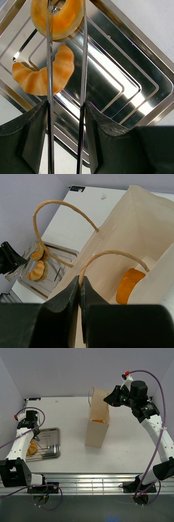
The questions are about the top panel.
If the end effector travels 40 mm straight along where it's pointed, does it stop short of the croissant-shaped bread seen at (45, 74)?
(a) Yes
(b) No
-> a
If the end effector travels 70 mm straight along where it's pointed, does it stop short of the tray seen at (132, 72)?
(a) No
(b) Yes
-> b
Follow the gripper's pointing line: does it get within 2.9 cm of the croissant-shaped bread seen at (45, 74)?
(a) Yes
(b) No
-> b
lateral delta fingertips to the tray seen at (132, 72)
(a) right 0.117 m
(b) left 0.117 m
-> a
